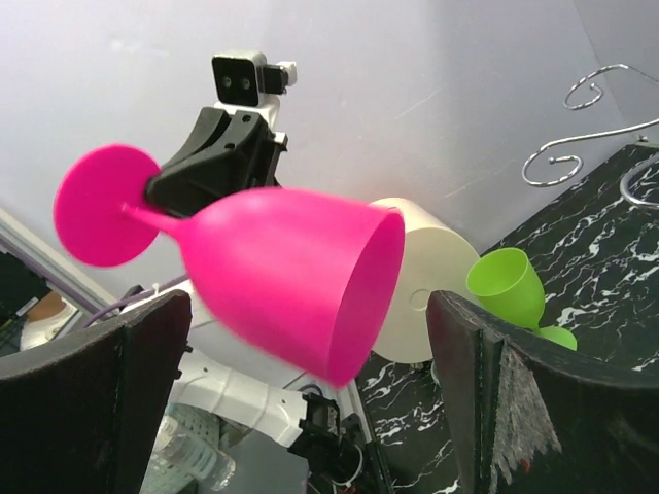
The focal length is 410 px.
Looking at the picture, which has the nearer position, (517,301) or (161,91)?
(517,301)

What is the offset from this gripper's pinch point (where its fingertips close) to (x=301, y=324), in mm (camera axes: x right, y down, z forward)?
(-3, 12, 10)

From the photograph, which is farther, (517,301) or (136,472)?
(517,301)

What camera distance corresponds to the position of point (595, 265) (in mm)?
633

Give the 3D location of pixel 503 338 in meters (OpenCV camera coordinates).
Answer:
(0.041, 0.021, 0.095)

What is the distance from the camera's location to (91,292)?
784mm

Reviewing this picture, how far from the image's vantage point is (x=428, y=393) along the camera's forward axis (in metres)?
0.660

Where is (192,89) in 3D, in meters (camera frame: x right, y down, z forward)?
(-0.237, -0.278, 0.692)

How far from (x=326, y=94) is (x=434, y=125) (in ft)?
0.689

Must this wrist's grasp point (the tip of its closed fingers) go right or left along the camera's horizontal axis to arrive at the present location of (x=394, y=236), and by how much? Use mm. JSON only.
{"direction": "right", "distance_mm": 41}

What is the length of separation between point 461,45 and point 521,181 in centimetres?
29.5

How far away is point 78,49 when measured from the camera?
0.651 metres

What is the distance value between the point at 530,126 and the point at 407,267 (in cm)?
42.2

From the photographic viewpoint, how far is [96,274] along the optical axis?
0.793 m

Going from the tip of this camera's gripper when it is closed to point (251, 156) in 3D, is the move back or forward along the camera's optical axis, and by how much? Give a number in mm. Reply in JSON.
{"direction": "forward", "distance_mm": 173}

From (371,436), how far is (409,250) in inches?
12.75

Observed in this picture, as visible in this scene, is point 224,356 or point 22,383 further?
point 224,356

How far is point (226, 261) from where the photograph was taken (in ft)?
0.594

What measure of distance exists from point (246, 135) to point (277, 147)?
34mm

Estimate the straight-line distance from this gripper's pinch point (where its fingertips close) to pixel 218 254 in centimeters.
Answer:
5.7

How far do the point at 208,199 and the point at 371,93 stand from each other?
0.522 m

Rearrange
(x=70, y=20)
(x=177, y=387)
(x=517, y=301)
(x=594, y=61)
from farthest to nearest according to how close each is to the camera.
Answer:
1. (x=594, y=61)
2. (x=70, y=20)
3. (x=177, y=387)
4. (x=517, y=301)

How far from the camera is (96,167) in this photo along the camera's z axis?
226 mm

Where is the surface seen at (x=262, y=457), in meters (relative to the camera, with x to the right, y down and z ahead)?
(-0.139, 0.420, 0.818)

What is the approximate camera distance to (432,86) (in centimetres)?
73.4

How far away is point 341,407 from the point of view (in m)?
0.778

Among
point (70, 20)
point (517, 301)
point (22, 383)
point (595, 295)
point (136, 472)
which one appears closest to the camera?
point (22, 383)
